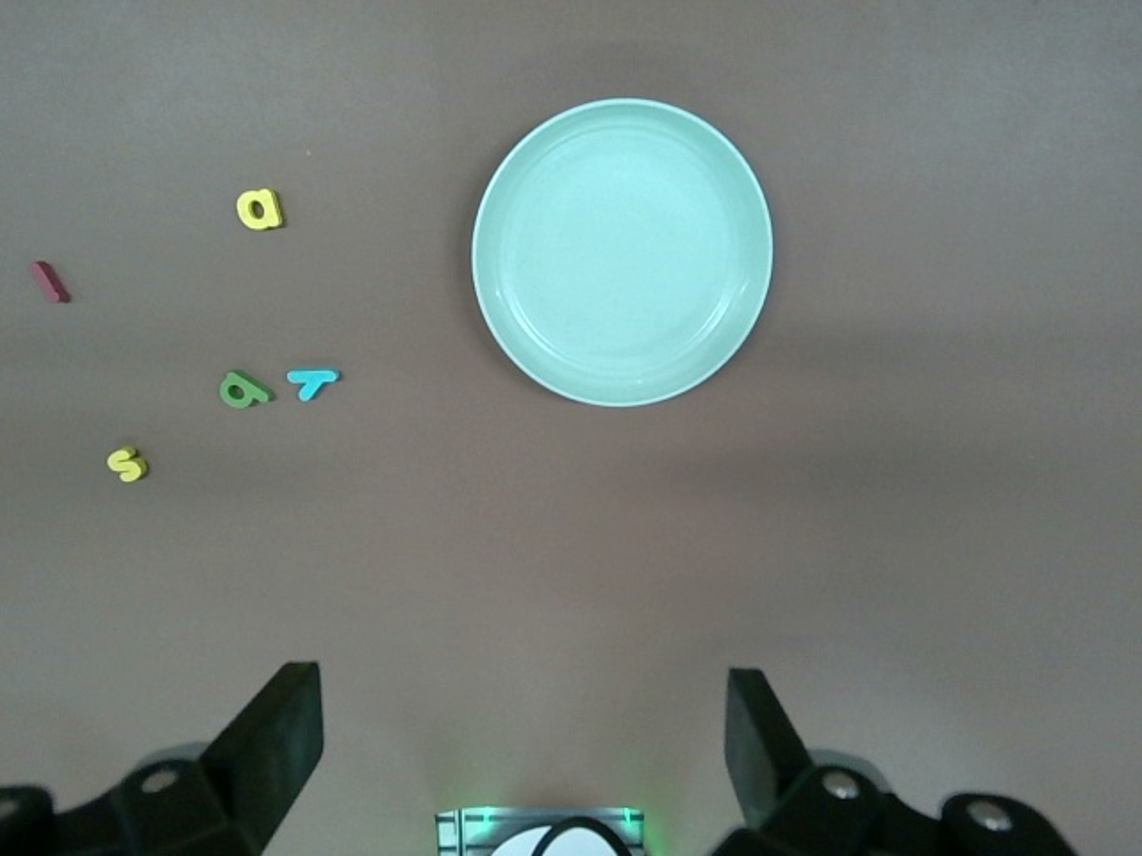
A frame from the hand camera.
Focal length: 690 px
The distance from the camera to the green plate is 473 mm.
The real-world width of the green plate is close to 198 mm.
